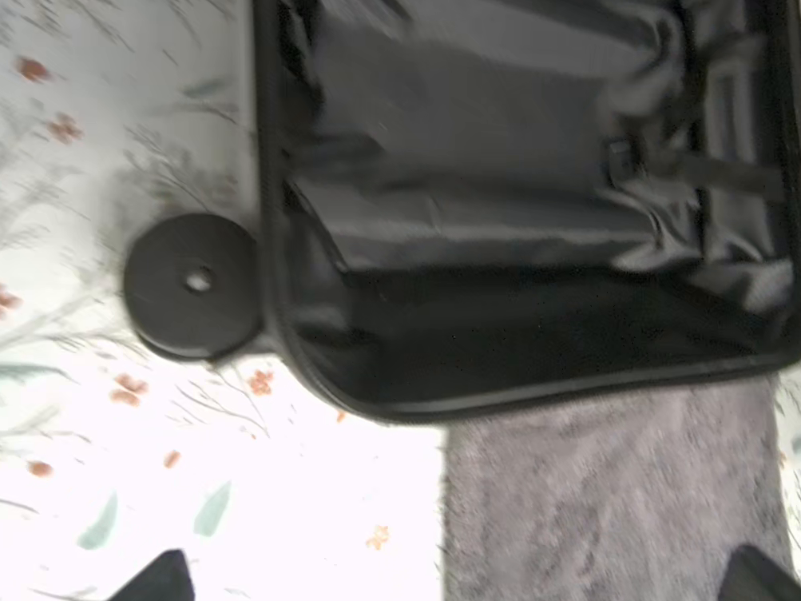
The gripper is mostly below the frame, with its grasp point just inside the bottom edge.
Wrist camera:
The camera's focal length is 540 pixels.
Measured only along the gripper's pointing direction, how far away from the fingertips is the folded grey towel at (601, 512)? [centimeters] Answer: roughly 18.4 centimeters
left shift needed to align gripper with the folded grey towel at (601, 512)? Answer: no
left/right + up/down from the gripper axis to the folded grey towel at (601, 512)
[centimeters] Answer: 9.8 centimeters right and 20.0 centimeters down
